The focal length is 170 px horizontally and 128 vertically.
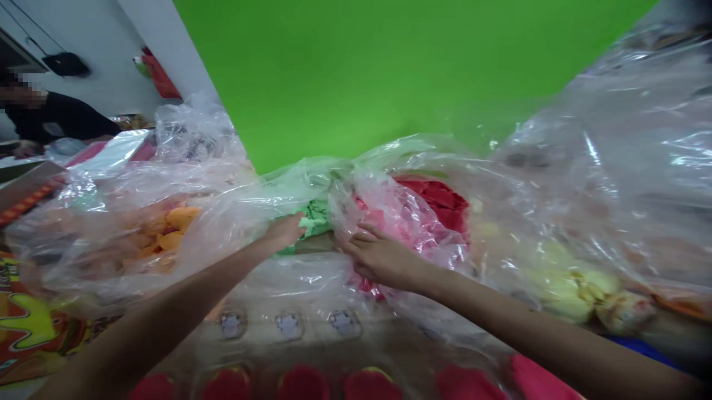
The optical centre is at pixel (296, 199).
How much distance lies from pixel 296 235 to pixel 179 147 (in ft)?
1.951

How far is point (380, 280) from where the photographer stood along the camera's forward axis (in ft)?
0.721

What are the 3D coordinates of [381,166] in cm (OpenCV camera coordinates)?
(13.9, -7.2, 28.5)

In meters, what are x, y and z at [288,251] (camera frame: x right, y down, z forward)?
(-0.017, 0.151, 0.387)

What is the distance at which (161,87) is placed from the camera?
118.4 cm

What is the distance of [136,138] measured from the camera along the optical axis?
0.638 meters

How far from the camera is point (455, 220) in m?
0.339

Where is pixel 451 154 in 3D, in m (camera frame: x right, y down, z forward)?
(0.257, -0.100, 0.287)

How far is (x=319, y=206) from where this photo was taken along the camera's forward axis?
43.7cm

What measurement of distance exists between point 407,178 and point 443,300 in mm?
353

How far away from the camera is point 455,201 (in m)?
0.375

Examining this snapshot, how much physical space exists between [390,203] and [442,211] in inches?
6.18

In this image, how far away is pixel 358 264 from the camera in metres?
0.247

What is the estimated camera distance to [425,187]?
16.00 inches

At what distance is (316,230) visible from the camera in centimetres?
40.5
